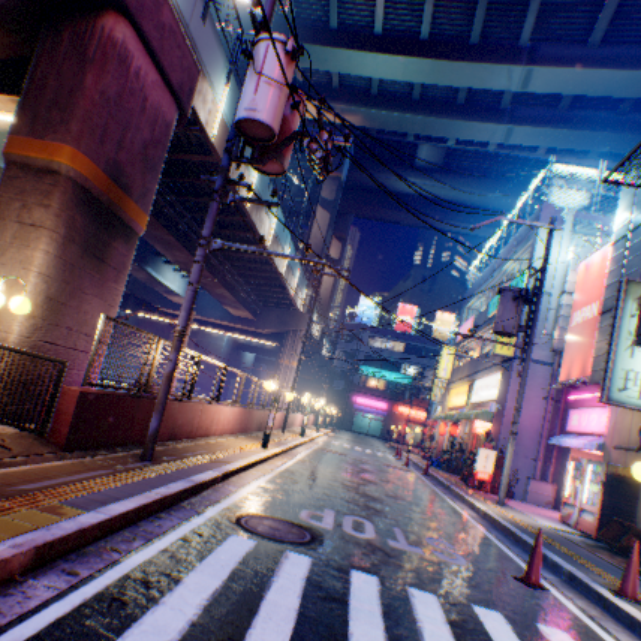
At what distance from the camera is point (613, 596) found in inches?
270

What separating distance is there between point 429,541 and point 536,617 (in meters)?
2.86

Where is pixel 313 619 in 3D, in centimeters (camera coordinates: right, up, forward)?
(-7, -265, 408)

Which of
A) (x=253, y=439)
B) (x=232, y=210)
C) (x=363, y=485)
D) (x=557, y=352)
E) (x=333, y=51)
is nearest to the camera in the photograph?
(x=363, y=485)

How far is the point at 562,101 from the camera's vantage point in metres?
32.4

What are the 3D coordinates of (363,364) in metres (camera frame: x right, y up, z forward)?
(6.14, -6.83, 71.54)

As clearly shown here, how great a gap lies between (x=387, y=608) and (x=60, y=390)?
5458mm

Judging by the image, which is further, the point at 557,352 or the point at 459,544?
the point at 557,352

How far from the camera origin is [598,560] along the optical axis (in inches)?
378

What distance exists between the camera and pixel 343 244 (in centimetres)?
5679

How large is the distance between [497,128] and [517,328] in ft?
74.5

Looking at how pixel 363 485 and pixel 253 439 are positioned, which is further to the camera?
pixel 253 439

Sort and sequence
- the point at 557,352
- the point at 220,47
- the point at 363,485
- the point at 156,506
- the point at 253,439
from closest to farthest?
the point at 156,506, the point at 363,485, the point at 220,47, the point at 253,439, the point at 557,352

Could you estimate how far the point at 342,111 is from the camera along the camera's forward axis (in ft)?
118

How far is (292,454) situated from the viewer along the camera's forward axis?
57.1 ft

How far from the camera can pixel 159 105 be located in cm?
1096

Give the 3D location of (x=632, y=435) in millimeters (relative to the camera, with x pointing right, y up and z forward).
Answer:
(8848, -3321, 13986)

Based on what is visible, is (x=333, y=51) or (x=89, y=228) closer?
(x=89, y=228)

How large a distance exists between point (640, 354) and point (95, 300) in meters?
13.4

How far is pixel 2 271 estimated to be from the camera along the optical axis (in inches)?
325

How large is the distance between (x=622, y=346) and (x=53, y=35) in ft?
48.3

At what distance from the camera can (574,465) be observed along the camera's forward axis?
15253mm

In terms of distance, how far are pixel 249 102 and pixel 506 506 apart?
14.2 m
